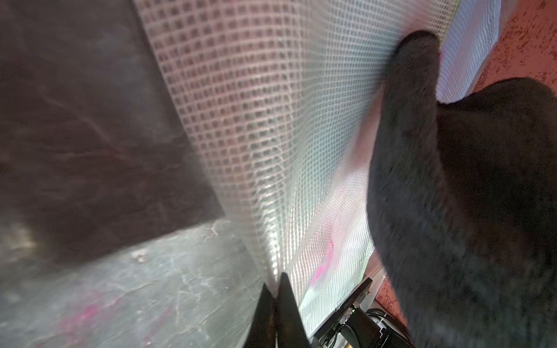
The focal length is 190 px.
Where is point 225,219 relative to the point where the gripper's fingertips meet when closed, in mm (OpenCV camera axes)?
(-28, -26, 11)

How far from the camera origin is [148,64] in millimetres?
60

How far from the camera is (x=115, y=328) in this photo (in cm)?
8.9

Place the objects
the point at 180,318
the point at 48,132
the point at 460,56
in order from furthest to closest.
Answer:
the point at 460,56
the point at 180,318
the point at 48,132

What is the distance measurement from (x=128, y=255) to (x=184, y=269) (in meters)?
0.03

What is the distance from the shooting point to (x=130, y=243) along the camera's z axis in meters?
0.08

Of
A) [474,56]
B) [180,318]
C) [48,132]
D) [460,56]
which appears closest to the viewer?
[48,132]

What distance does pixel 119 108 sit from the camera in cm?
6.0

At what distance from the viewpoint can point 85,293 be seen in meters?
0.07

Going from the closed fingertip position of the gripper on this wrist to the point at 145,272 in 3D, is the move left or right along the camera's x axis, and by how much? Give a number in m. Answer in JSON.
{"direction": "left", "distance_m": 0.059}

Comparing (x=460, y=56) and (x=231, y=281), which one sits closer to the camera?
(x=231, y=281)

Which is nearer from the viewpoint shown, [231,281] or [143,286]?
[143,286]

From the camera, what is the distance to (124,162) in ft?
0.22

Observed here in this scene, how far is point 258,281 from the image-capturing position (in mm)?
153

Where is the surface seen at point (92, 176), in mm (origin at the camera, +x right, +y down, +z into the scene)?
(-59, 1, 62)

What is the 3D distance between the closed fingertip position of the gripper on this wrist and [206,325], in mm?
76

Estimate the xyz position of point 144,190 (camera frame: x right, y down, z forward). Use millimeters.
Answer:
(-50, 6, 74)

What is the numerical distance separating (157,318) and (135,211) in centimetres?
6.4

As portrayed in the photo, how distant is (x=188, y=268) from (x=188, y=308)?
0.03m

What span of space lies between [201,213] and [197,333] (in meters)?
0.09

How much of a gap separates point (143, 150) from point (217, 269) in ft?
0.26

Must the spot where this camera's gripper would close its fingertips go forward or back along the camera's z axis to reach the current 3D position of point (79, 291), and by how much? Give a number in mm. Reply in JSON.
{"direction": "back", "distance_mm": 22}

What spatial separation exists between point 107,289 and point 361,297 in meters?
0.51

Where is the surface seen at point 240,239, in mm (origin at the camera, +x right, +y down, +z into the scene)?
(-22, 39, 120)

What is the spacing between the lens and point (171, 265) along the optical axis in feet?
0.31

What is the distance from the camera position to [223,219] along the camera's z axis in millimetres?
105

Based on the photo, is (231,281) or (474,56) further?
(474,56)
